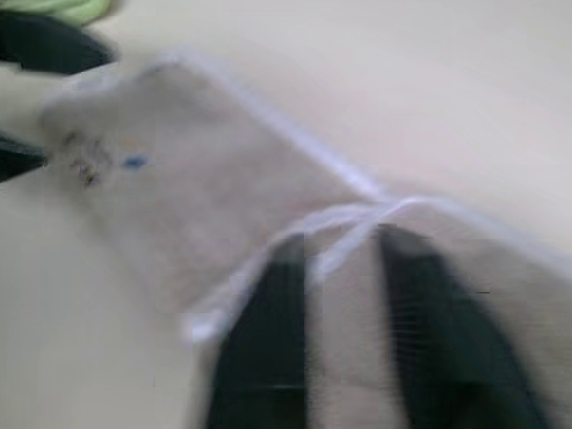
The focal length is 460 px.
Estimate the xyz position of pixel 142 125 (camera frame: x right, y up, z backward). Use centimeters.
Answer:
(-8.3, 5.1, -26.7)

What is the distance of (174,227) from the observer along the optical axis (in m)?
0.213

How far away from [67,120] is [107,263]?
12.1 cm

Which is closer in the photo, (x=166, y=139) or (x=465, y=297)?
(x=465, y=297)

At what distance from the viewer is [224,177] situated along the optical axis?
0.230 meters

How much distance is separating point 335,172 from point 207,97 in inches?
4.02

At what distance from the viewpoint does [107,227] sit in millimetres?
219

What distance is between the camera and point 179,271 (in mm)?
196

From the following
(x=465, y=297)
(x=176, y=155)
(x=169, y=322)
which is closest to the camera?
(x=465, y=297)

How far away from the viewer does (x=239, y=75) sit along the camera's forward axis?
0.940 ft

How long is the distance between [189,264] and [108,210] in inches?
2.32

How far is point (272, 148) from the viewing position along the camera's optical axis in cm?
24.0

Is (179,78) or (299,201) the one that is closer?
(299,201)

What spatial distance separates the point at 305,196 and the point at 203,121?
0.282 feet

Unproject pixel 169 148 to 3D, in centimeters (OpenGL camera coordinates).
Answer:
(-6.3, 3.6, -25.1)

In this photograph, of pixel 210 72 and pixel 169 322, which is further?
pixel 210 72

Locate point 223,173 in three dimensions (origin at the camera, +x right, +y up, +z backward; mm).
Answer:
(-31, 21, -232)

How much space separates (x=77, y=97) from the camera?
0.296 metres

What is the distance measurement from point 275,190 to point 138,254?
0.069m

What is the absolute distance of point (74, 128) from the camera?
10.79 inches

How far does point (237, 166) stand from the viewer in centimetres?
23.4

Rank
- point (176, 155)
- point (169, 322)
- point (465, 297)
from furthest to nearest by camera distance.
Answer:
point (176, 155) > point (169, 322) > point (465, 297)
